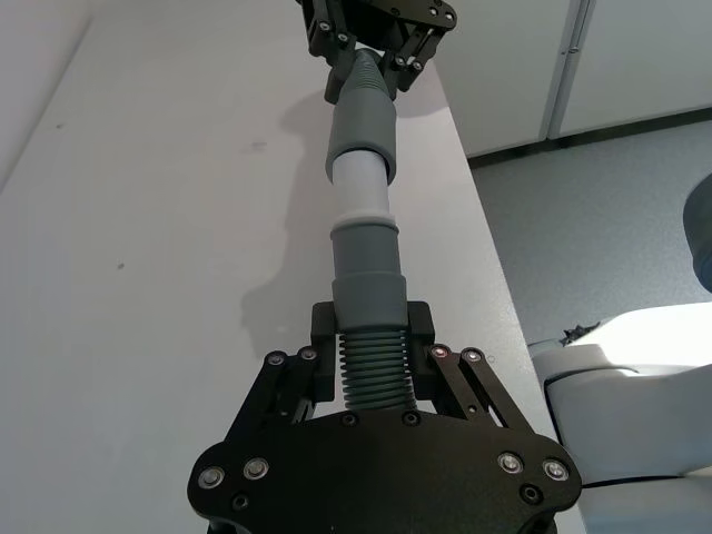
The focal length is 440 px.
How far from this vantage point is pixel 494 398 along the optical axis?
142 millimetres

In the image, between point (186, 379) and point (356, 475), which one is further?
point (186, 379)

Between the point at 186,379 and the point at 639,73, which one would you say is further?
the point at 639,73

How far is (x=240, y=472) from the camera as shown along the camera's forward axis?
0.352ft

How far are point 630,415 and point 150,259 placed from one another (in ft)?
2.060

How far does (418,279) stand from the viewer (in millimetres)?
342

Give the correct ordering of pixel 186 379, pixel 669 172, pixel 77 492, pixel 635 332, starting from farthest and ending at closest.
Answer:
pixel 669 172 → pixel 635 332 → pixel 186 379 → pixel 77 492

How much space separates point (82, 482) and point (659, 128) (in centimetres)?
192.7

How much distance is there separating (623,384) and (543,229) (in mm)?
751

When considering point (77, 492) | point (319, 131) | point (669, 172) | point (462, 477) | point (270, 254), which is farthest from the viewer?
point (669, 172)

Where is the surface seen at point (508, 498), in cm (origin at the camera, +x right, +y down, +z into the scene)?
(3.5, 5.3, 10.0)

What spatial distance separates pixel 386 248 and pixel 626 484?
571 mm

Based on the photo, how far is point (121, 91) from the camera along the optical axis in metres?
0.559

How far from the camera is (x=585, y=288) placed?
45.62 inches

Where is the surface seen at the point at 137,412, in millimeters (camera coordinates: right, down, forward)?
(-141, 93, 282)

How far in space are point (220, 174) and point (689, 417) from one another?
0.646m

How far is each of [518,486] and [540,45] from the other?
4.351 ft

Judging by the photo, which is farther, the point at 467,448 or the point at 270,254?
the point at 270,254

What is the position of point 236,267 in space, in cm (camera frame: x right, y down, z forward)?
(-9.8, -0.1, 36.3)

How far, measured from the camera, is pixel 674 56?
125.8cm

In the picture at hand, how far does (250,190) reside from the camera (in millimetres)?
428

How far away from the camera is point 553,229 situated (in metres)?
1.296

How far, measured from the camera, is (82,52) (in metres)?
0.646
